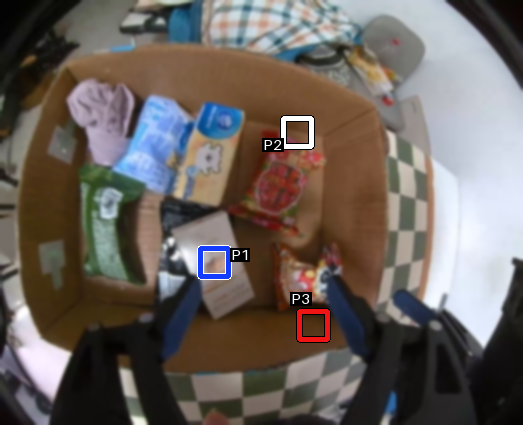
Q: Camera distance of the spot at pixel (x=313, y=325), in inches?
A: About 7.8 inches.
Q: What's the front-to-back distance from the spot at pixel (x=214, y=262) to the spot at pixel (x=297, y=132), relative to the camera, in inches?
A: By about 2.6 inches.
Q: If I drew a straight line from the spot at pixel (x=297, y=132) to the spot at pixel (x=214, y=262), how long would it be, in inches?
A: That's roughly 7.9 inches.
